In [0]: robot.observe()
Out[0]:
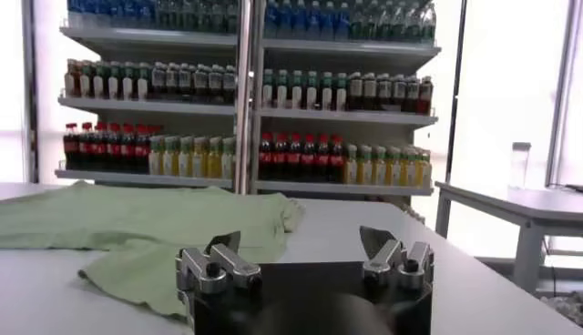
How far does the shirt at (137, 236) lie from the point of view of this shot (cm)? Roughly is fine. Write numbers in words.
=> Thirty-nine centimetres.
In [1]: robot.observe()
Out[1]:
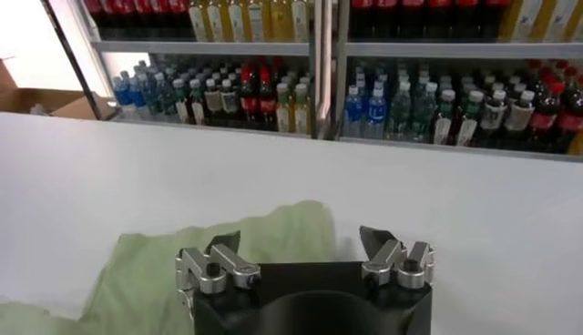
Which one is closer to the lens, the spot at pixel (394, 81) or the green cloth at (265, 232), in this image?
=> The green cloth at (265, 232).
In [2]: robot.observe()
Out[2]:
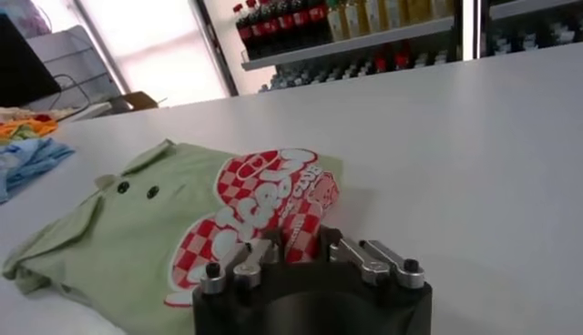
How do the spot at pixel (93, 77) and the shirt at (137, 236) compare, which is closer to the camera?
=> The shirt at (137, 236).
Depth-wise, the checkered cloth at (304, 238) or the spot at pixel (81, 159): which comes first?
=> The checkered cloth at (304, 238).
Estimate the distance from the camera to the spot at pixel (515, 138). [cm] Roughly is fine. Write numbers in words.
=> Twenty-five centimetres.
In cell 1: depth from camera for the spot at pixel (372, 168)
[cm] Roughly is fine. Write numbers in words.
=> Twenty-nine centimetres.
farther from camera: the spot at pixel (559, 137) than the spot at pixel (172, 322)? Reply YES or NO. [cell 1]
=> YES.
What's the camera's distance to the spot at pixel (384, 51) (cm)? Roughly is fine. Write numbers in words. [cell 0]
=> One hundred forty-six centimetres.
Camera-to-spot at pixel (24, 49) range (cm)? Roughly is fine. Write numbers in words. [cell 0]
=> Two hundred centimetres.
